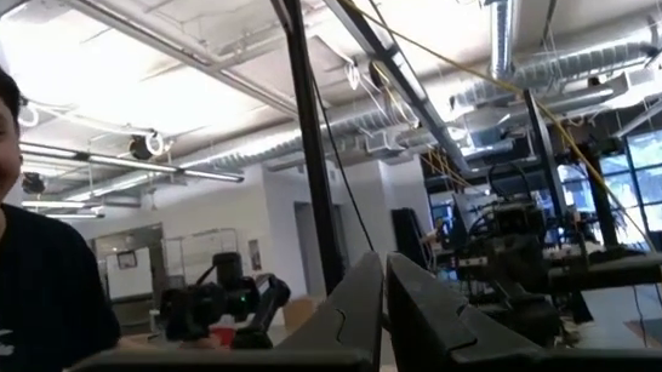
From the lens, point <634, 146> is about 5.2 m away.
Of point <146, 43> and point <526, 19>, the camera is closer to point <146, 43>.
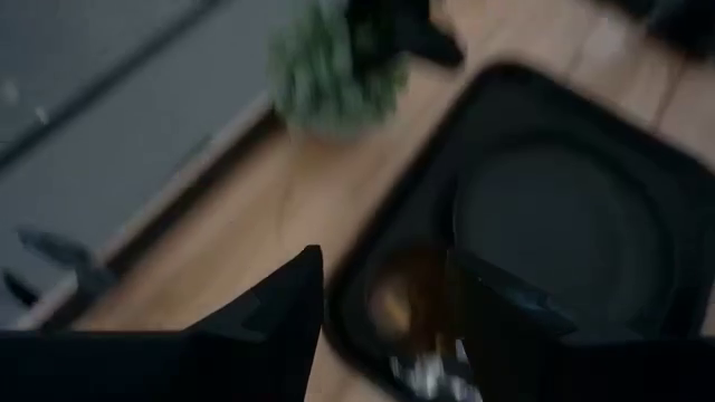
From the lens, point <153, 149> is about 1.3 m away.
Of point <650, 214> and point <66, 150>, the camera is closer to point <650, 214>.
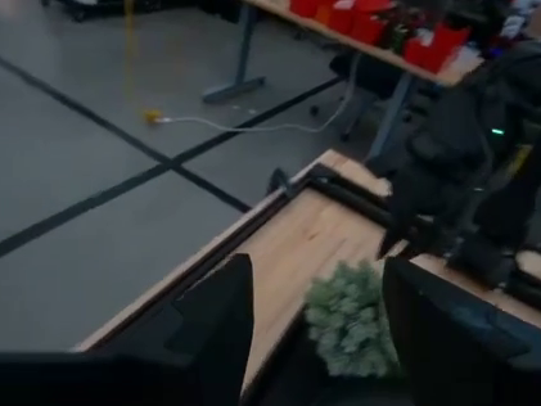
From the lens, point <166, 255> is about 1.8 m away.
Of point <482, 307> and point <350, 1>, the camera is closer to point <482, 307>.
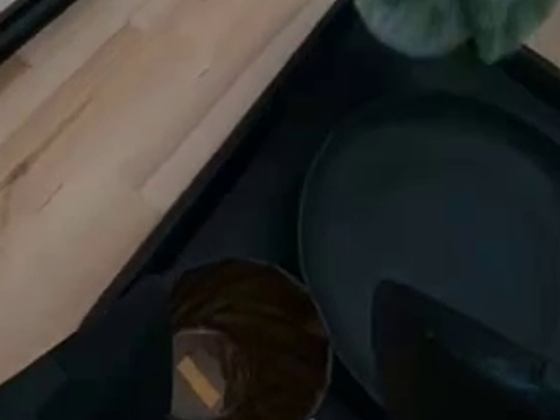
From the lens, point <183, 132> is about 0.4 m away.
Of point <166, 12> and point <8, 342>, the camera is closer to point <8, 342>.
